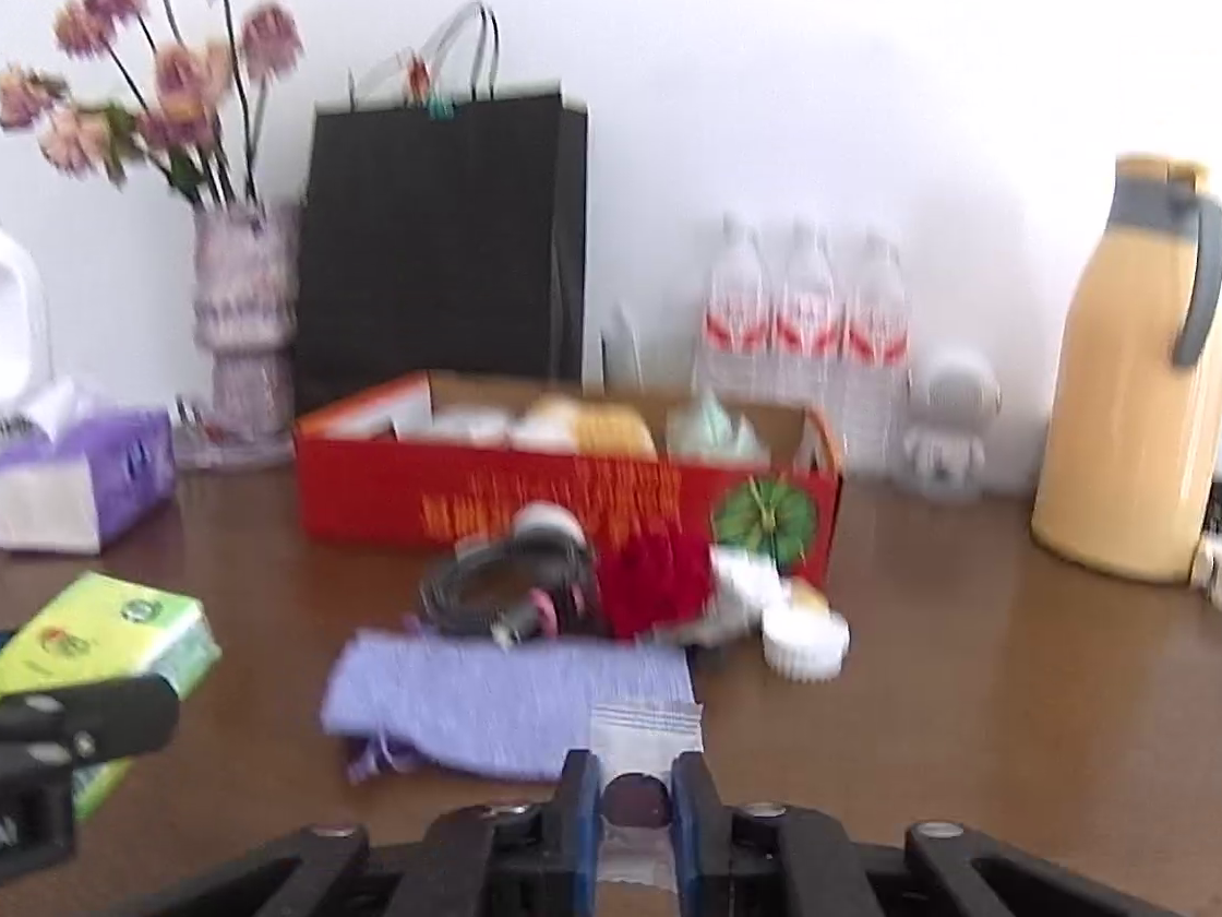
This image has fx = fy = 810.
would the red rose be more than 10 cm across No.
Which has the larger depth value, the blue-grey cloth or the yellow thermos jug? The yellow thermos jug.
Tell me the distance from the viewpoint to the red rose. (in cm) 35.8 cm.
